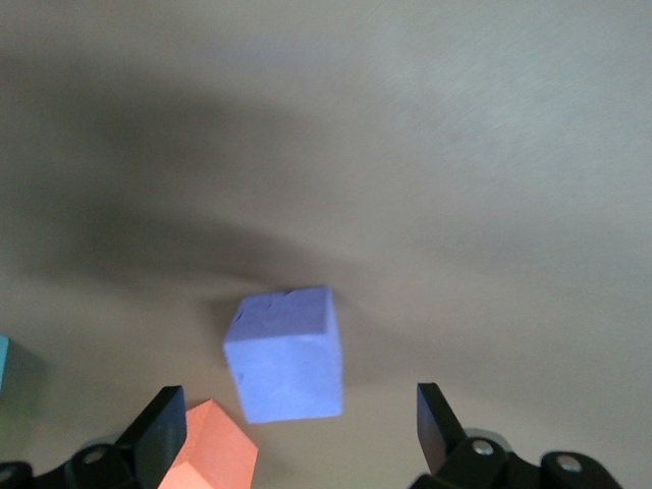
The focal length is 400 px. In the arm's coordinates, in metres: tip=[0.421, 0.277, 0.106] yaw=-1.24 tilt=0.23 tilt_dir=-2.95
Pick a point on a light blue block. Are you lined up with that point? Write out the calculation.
Light blue block: pixel (281, 343)
Going straight down, the gripper lands at: (316, 278)
Offset right in the picture ≈ -0.016 m
Offset up in the picture ≈ -0.013 m
Picture right, in the arm's axes = (cos(yaw), sin(yaw)) = (cos(-1.24), sin(-1.24)) = (0.325, -0.946)
Picture up, in the arm's axes = (-sin(yaw), cos(yaw)) = (0.946, 0.325)
Move = offset right × picture right + offset up × picture up = -0.016 × (0.325, -0.946) + (-0.013) × (0.946, 0.325) = (-0.017, 0.011) m
Goal = tip + move = (0.421, 0.277) + (-0.017, 0.011) = (0.404, 0.288) m
Length of the move = √((-0.017)² + 0.011²) = 0.02025 m
Lined up (within 0.02 m)? 0.02025 ≥ 0.02, so no
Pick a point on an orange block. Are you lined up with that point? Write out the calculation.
Orange block: pixel (216, 458)
Going straight down, the gripper lands at: (316, 278)
Offset right in the picture ≈ -0.071 m
Offset up in the picture ≈ -0.125 m
Picture right, in the arm's axes = (cos(yaw), sin(yaw)) = (cos(-1.24), sin(-1.24)) = (0.325, -0.946)
Picture up, in the arm's axes = (-sin(yaw), cos(yaw)) = (0.946, 0.325)
Move = offset right × picture right + offset up × picture up = -0.071 × (0.325, -0.946) + (-0.125) × (0.946, 0.325) = (-0.141, 0.027) m
Goal = tip + move = (0.421, 0.277) + (-0.141, 0.027) = (0.280, 0.304) m
Length of the move = √((-0.141)² + 0.027²) = 0.144 m
Lined up (within 0.02 m)? 0.144 ≥ 0.02, so no
